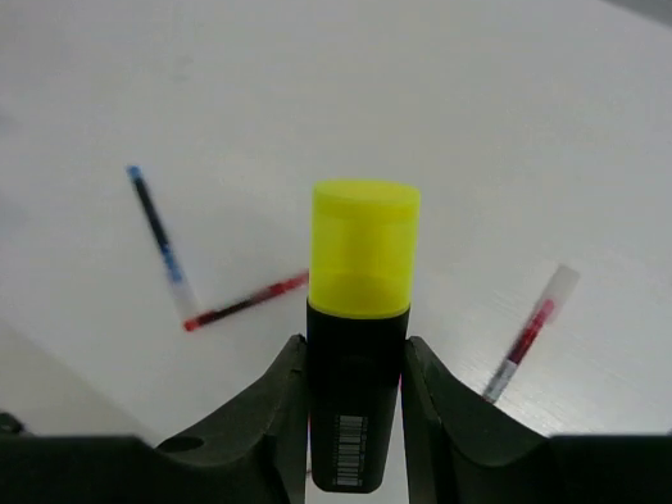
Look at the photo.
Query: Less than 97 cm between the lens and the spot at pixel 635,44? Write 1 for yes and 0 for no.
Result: 1
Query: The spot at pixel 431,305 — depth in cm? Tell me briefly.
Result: 37.7 cm.
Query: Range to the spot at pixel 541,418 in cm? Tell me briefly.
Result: 34.5 cm or so.
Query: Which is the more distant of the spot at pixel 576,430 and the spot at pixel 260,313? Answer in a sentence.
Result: My answer is the spot at pixel 260,313.
